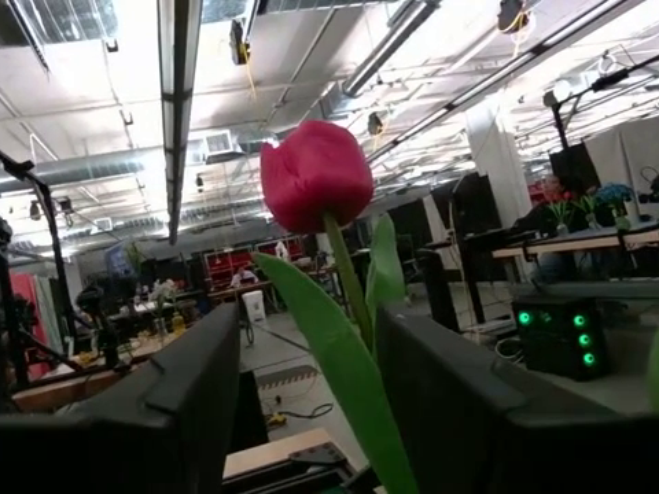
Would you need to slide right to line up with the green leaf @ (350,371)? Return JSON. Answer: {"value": true}
